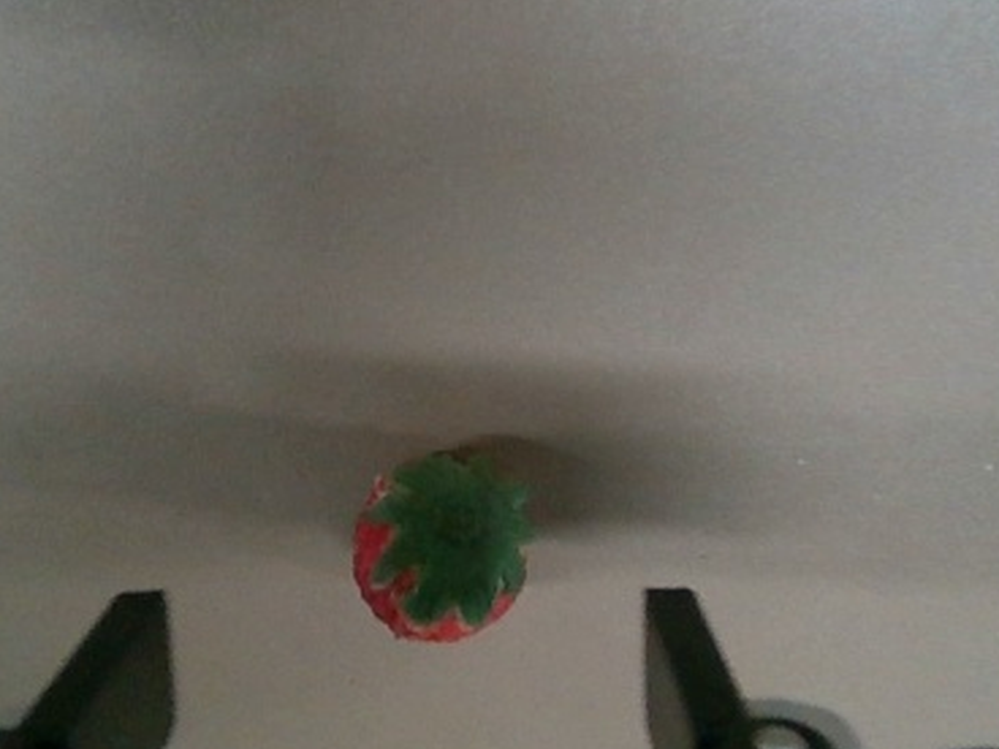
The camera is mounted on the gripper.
- Do you know how wide the small red strawberry at <443, 527> is? Use inches. Format: JSON
- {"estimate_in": 1.1}
